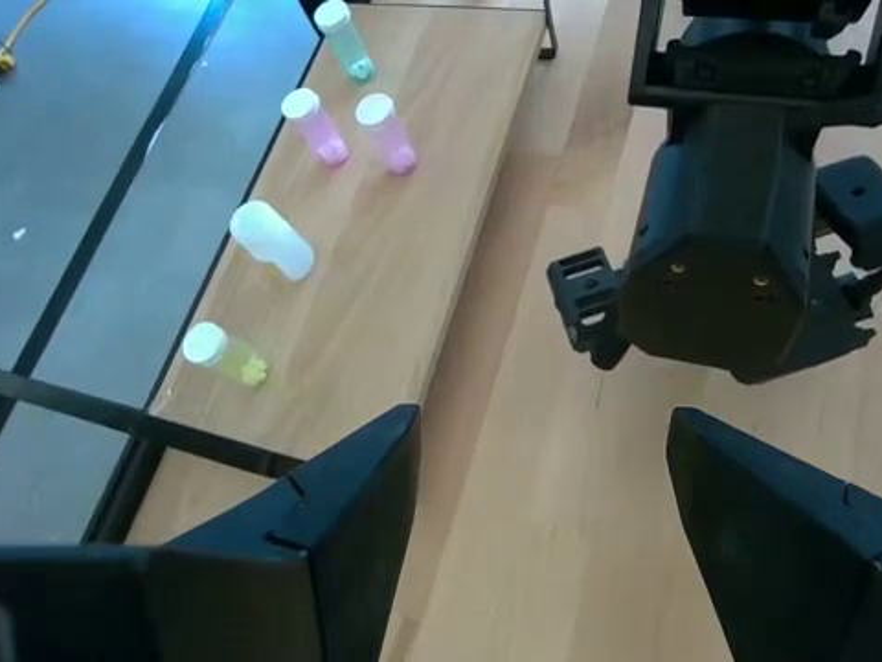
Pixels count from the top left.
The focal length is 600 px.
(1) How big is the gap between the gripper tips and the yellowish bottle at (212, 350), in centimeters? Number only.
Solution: 31.4
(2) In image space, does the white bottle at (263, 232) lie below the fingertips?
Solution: no
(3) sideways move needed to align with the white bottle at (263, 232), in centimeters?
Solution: left 16.3
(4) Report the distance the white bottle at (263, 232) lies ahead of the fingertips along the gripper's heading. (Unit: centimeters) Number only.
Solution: 29.6
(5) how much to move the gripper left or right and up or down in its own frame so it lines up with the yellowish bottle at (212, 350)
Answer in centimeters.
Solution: left 18.4 and down 7.7
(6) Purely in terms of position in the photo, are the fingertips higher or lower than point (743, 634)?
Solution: higher
